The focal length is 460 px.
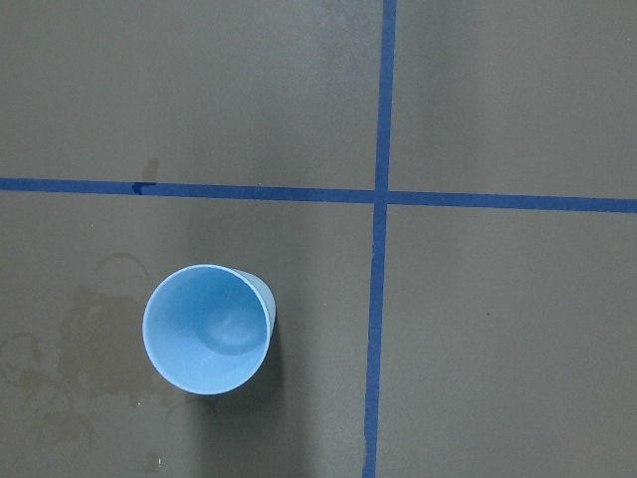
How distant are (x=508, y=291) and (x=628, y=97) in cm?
16.6

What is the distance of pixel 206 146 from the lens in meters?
0.355

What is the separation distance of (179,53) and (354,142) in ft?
0.502

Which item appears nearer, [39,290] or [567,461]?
[567,461]

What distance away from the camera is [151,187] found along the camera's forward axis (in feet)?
1.173

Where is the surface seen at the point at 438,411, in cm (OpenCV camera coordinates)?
(9.0, 13.1, 34.4)

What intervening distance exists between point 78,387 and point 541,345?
35.8 centimetres

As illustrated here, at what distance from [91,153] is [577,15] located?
38.2 cm

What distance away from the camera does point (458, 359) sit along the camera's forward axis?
342 millimetres

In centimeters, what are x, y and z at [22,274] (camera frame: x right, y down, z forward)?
(-23.6, 3.0, 36.5)

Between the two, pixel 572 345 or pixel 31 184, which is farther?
pixel 31 184

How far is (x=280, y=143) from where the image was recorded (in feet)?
1.150

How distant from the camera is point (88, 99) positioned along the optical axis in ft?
1.184

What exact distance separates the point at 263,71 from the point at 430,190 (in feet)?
0.513

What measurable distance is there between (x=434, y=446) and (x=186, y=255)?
0.238m

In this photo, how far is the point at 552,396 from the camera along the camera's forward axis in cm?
33.8

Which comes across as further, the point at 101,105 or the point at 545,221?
the point at 101,105

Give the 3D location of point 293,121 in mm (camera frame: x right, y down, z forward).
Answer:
(-20, -88, 350)

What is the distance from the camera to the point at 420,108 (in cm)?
34.3

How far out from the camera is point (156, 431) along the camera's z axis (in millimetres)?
359

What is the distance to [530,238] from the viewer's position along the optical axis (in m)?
0.338
